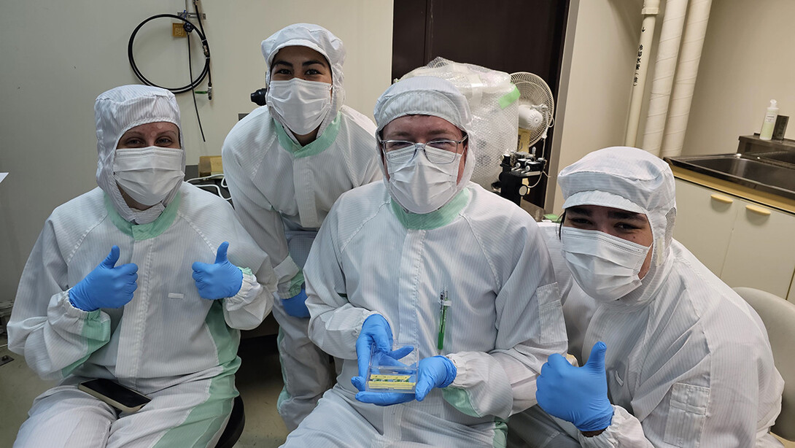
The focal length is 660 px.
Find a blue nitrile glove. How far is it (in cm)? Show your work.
Position in the image: (383, 349)
Edges: (374, 314), (381, 405)
Size in the image = √((381 - 374)² + (405 - 314)²) = 91 px
True size ≈ 15.7 cm
Depth = focal length × true size / size in the image = 660 × 15.7 / 91 = 113.9 cm
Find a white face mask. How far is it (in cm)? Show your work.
Position in the image: (602, 263)
Edges: (560, 238), (640, 283)
Size in the image = √((640 - 560)² + (283 - 238)²) = 92 px
True size ≈ 14.8 cm
Depth = focal length × true size / size in the image = 660 × 14.8 / 92 = 106.2 cm
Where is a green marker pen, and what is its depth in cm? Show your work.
Position in the image: (442, 317)
Edges: (440, 351), (444, 288)
Size in the image = √((444 - 440)² + (351 - 288)²) = 63 px
True size ≈ 11.6 cm
Depth = focal length × true size / size in the image = 660 × 11.6 / 63 = 121.5 cm
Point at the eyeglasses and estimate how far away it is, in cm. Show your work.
Position in the image: (429, 148)
Edges: (383, 150), (457, 149)
Size in the image = √((457 - 383)² + (150 - 149)²) = 74 px
True size ≈ 13.6 cm
Depth = focal length × true size / size in the image = 660 × 13.6 / 74 = 121.3 cm
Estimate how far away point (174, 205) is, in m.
1.32
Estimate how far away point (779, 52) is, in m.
2.54
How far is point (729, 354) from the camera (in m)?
1.02
